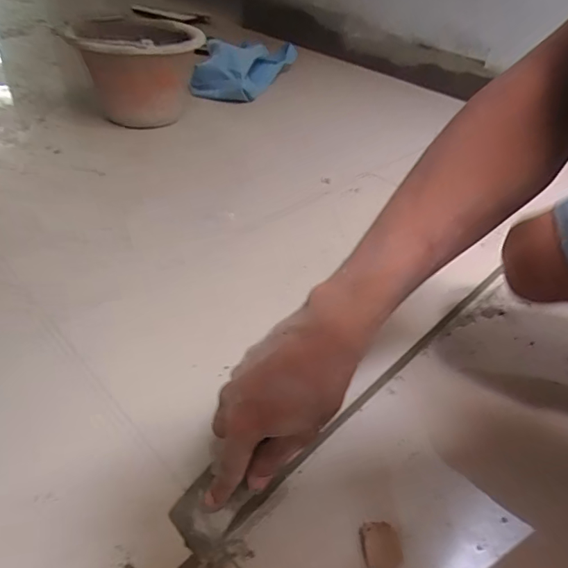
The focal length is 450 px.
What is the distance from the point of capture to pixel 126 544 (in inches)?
13.57

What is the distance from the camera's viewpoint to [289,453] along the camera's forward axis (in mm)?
329

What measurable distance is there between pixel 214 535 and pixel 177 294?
30.4 centimetres

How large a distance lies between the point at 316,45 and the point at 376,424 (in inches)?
48.02

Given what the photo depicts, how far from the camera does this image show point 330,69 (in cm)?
124.3

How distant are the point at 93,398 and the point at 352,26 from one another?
1.28 metres

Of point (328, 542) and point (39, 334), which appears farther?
point (39, 334)

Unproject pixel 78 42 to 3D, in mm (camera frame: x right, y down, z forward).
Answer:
(-362, -427, 769)

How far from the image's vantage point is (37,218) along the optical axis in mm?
674

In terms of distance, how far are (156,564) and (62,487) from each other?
10.3 centimetres

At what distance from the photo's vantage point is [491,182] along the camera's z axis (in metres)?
0.31

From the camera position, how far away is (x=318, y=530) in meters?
0.39

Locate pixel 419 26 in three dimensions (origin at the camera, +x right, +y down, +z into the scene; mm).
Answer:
(365, -695, 1216)

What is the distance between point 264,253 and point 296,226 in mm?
80

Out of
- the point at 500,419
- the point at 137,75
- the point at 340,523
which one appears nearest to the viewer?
the point at 340,523

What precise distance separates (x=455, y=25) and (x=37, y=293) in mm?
1177

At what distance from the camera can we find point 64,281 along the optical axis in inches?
21.79

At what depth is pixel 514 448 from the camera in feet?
1.49

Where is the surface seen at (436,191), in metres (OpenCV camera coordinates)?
(0.103, -0.063, 0.309)

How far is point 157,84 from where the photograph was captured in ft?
3.41

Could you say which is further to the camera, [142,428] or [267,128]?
[267,128]

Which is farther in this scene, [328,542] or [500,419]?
[500,419]

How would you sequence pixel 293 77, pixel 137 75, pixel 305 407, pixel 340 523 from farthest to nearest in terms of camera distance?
pixel 293 77
pixel 137 75
pixel 340 523
pixel 305 407
